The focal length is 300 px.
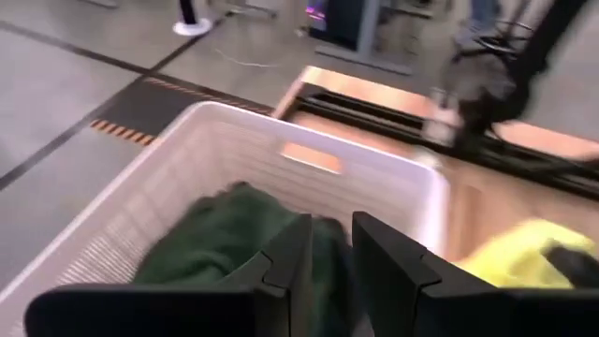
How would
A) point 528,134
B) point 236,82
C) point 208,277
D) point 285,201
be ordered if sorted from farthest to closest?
point 236,82 > point 528,134 > point 285,201 > point 208,277

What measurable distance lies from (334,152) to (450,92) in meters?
0.413

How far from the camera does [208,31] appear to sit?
255.3 centimetres

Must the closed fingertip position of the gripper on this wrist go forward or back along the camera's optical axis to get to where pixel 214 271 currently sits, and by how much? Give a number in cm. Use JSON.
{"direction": "forward", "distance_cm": 20.0}

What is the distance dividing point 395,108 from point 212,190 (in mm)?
472

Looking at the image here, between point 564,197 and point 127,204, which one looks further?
point 564,197

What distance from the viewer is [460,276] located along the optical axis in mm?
60

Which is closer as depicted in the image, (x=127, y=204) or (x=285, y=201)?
(x=127, y=204)

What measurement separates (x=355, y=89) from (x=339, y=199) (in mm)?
430

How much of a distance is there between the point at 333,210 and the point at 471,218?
0.960 feet

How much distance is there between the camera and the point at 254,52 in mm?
2352

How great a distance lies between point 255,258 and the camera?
6.9cm

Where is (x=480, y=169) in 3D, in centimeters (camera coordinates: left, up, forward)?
(-36.2, 0.3, 61.0)

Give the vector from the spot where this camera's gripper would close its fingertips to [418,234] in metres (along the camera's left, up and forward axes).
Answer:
(-0.106, -0.044, 0.192)

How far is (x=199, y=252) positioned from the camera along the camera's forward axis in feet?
1.053

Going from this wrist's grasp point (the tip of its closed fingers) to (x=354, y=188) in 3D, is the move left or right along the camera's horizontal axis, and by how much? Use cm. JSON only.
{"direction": "right", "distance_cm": 5.5}

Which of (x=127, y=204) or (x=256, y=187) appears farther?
(x=256, y=187)

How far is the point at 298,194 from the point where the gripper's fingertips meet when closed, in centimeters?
30.6

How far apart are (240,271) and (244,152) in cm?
34.6

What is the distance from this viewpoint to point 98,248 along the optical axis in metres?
0.289

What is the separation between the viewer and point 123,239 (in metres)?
0.312

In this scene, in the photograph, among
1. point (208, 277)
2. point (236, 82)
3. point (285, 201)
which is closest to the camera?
point (208, 277)

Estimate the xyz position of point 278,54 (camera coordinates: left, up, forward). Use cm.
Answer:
(18.2, 90.3, 234.0)

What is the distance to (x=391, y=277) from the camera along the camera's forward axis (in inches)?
2.74

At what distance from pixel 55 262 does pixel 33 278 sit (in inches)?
0.68

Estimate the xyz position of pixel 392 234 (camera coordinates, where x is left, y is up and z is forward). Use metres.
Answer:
(-0.025, -0.017, 0.082)

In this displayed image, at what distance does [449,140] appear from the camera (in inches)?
24.27
